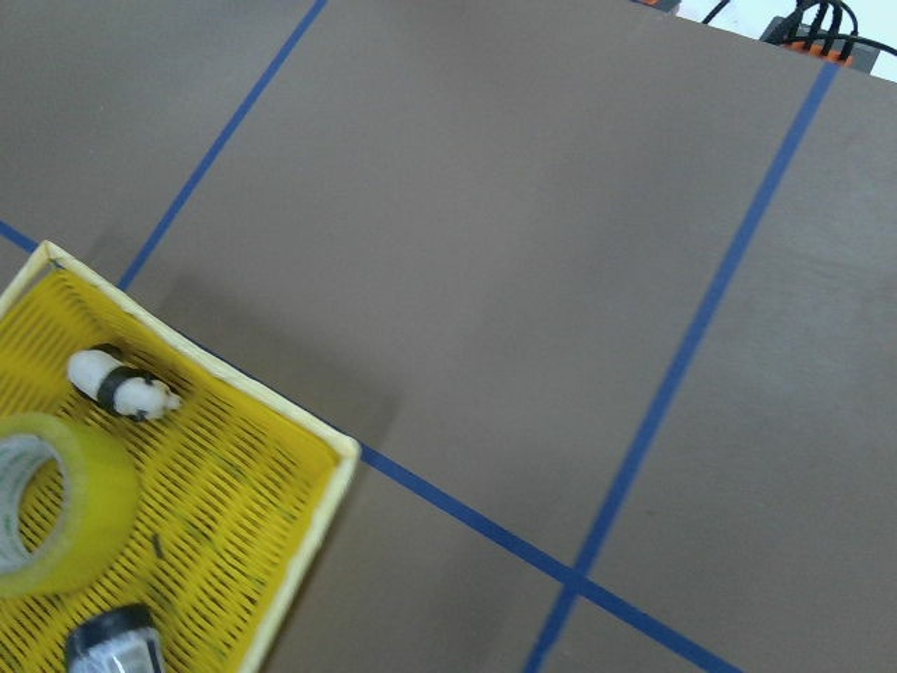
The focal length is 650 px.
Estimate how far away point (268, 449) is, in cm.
43.8
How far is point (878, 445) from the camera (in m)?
0.374
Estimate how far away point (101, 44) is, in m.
0.609
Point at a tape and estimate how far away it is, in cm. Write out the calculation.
Location: (101, 487)
Opposite edges: (69, 421), (69, 589)
Span in pixels = 589 − 421 = 168 px
True span ≈ 10.9 cm
Distance from the camera = focal length × true span ÷ span in pixels = 650 × 10.9 ÷ 168 = 42.2 cm
